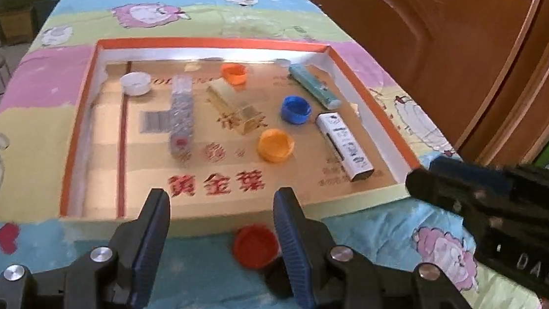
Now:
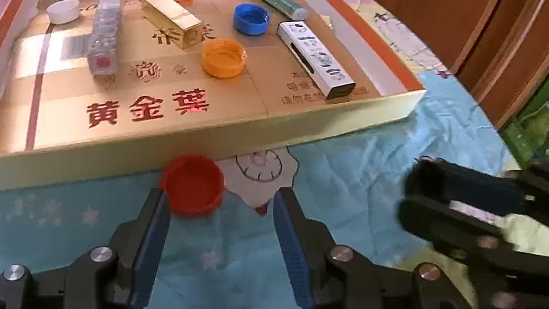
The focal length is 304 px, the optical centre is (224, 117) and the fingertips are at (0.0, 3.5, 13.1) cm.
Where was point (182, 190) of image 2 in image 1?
[247, 250]
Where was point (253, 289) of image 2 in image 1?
out of view
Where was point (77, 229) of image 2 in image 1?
[168, 276]
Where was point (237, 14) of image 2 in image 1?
[284, 104]
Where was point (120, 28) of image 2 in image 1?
[192, 112]
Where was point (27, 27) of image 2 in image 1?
[100, 93]
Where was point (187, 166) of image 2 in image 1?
[251, 233]
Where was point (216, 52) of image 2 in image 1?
[269, 140]
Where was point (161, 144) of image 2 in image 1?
[231, 215]
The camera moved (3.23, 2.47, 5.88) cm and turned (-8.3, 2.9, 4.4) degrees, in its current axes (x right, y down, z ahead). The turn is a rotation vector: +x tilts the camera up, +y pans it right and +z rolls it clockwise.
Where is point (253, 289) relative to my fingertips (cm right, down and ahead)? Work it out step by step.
Match in image 1: out of view, so can't triangulate
Depth by eye ≈ 12.0 cm
Right of the camera ≈ 1.3 cm
Down from the camera ≈ 7.7 cm
Offset = (right, down, depth) - fingertips = (1.3, 7.7, 12.0) - (0.0, 3.5, 13.1) = (1.3, 4.2, -1.1) cm
Is that point where the fingertips would close? no
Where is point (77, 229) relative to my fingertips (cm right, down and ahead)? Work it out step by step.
Match in image 1: (168, 276)
Lens distortion: too large to triangulate
Depth by eye ≈ 12.7 cm
Right of the camera ≈ -7.1 cm
Down from the camera ≈ 5.4 cm
Offset = (right, down, depth) - fingertips = (-7.1, 5.4, 12.7) - (0.0, 3.5, 13.1) = (-7.1, 1.9, -0.4) cm
Is that point where the fingertips would close? no
